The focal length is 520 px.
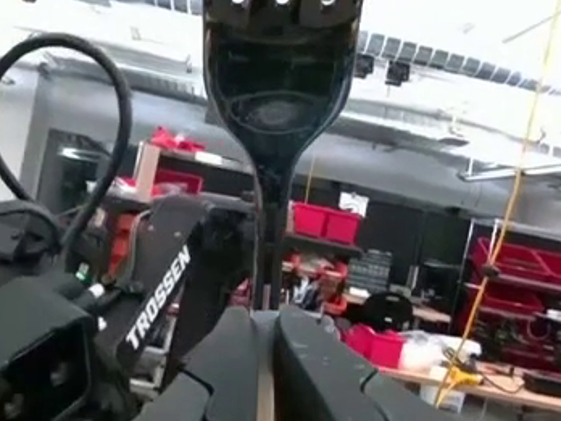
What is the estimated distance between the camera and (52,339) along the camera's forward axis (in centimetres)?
17.5

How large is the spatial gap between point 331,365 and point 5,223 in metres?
0.222

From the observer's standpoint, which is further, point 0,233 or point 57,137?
point 57,137

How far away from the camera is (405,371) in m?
2.180

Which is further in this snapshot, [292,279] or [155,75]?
[155,75]

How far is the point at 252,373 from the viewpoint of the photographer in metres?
0.073

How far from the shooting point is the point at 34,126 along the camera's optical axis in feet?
15.561

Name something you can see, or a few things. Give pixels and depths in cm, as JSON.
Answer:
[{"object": "fork", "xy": [284, 42], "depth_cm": 10.2}]

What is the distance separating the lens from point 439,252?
15.720 ft

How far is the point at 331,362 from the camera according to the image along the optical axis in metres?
0.078

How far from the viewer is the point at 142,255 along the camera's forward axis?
1.213 ft

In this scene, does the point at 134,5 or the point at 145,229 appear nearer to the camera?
the point at 145,229

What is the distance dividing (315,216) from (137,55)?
3171 mm

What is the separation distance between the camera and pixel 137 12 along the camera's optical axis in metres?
4.205

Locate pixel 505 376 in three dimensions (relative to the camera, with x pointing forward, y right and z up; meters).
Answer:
(2.437, 0.992, -0.747)

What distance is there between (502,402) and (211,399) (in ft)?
7.932

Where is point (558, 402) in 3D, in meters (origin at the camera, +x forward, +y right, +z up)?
(2.253, 1.125, -0.790)

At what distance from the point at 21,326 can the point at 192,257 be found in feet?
0.741
